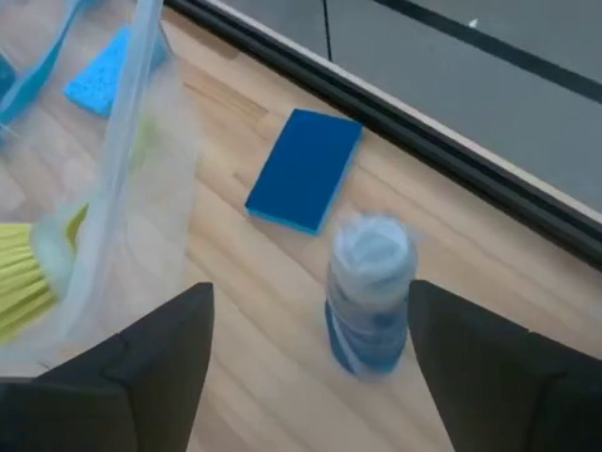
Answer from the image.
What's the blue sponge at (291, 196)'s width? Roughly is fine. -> 6 cm
